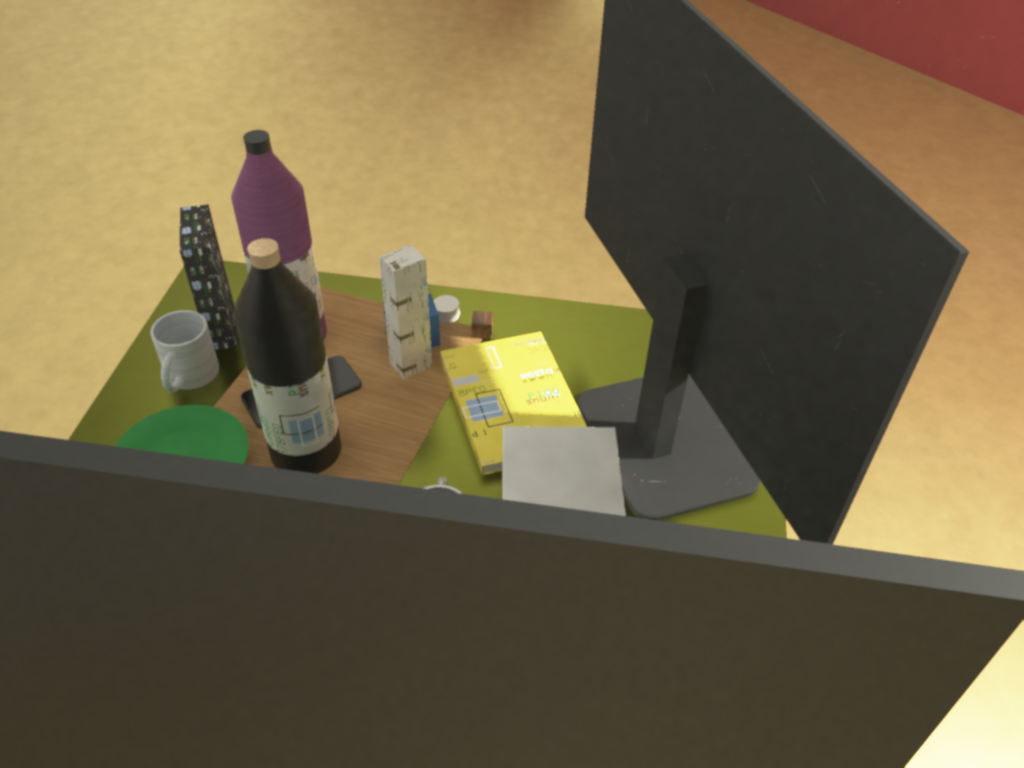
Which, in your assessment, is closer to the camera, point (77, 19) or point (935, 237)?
point (935, 237)

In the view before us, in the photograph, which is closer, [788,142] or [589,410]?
[788,142]

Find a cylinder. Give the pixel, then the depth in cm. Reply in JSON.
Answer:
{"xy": [447, 308], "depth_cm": 130.2}

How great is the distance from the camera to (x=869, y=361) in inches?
28.15

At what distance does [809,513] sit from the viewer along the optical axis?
85.0cm

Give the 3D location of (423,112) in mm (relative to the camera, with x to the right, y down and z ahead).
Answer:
(-318, -976, 3277)

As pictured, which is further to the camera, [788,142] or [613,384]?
[613,384]

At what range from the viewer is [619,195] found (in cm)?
111.7

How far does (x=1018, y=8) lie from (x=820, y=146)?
10.267 ft

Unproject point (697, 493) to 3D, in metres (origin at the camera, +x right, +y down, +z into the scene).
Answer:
(0.222, 0.131, 1.090)

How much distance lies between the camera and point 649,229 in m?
1.055

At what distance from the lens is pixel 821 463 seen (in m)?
0.812

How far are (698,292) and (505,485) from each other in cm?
29.1

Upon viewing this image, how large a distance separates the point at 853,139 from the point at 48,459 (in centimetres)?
317.3

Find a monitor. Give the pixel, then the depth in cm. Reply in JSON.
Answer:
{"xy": [749, 277], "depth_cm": 86.3}

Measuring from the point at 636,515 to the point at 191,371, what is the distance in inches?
23.66

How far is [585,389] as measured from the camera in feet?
4.015

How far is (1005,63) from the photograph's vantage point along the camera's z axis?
10.876 ft

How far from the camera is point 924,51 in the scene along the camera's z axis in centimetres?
352.2
